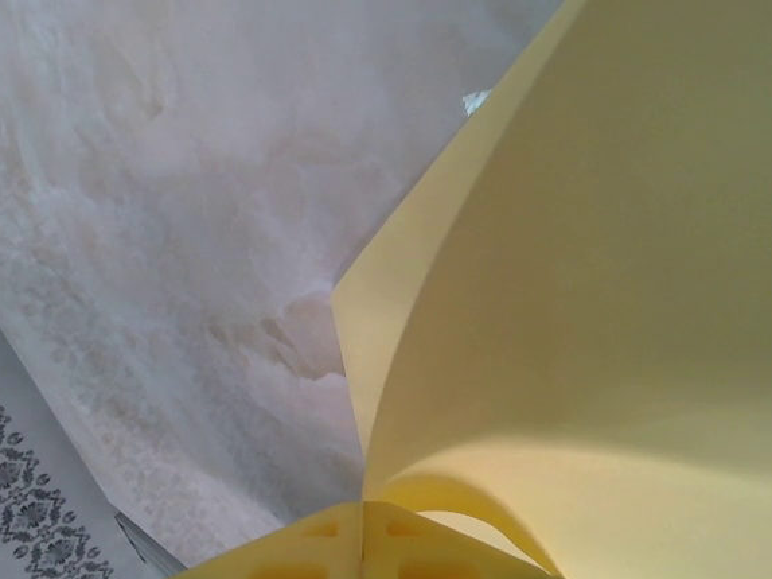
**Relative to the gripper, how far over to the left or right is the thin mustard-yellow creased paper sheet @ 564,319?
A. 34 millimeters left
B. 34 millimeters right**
B. 34 millimeters right

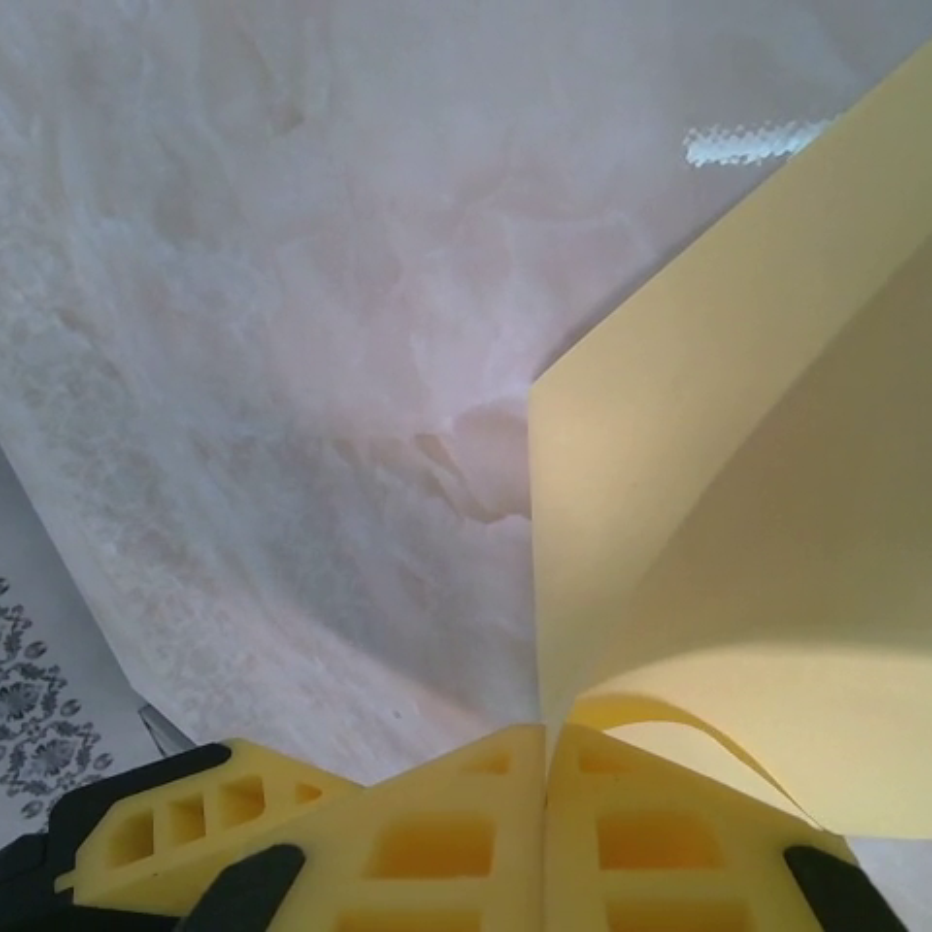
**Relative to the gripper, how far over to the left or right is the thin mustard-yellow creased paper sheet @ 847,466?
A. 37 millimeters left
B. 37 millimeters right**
B. 37 millimeters right

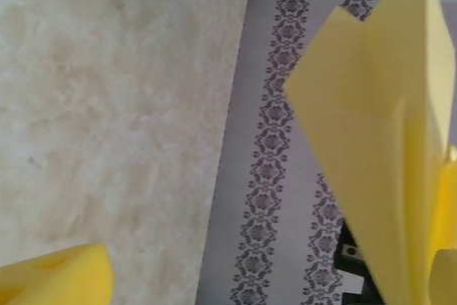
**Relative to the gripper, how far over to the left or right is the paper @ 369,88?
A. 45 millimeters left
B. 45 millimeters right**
B. 45 millimeters right

